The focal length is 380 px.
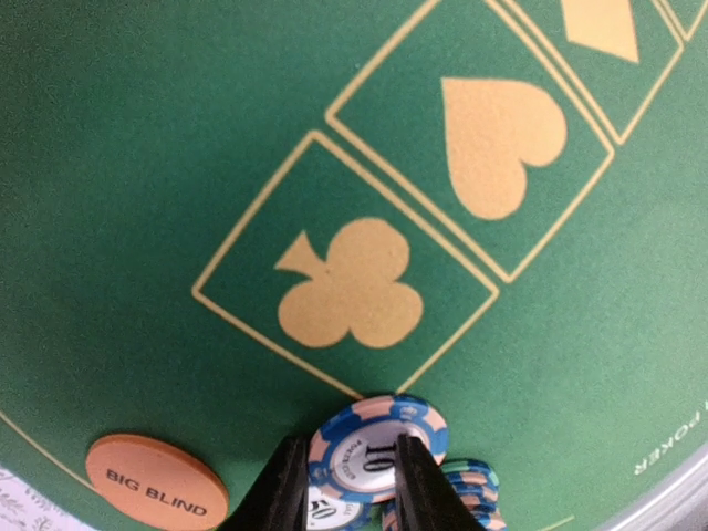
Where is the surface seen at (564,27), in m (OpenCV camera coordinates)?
(0.047, -0.051, 0.063)

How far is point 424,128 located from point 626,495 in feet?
0.718

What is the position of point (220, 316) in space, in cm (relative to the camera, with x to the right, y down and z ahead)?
(-2.8, 1.2, 7.8)

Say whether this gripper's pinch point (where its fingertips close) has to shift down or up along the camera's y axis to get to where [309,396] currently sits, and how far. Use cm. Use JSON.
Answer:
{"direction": "up", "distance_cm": 1.9}

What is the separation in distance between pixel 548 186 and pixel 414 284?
0.038 metres

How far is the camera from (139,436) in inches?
3.49

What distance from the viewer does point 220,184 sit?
69 mm

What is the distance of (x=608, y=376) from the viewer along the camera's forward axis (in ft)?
0.329

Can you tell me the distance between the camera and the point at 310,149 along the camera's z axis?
68 mm

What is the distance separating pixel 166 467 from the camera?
9.0 cm

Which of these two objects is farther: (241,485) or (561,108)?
(241,485)

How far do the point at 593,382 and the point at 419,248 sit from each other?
79 mm

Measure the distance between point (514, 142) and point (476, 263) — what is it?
28 millimetres

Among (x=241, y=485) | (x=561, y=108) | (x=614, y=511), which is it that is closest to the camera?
(x=561, y=108)

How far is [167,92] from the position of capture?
61 mm

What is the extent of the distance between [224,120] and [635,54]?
98 mm

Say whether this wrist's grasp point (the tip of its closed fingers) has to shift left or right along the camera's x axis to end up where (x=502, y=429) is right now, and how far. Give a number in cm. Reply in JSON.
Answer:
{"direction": "right", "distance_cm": 4.6}

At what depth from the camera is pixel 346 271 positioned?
3.05 inches

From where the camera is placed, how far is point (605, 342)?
0.095 meters

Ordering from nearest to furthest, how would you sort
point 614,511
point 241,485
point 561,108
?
point 561,108, point 241,485, point 614,511

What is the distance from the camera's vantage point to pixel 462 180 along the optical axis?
0.073 m

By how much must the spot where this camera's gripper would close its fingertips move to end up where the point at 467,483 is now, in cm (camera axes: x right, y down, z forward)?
(3.5, 1.6, 0.4)

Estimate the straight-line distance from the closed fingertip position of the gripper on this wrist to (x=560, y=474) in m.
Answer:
0.092

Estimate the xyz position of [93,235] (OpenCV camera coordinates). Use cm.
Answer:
(-5.6, -0.6, 6.9)

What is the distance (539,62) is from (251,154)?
62 mm

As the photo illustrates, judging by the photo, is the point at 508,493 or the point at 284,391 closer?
the point at 284,391
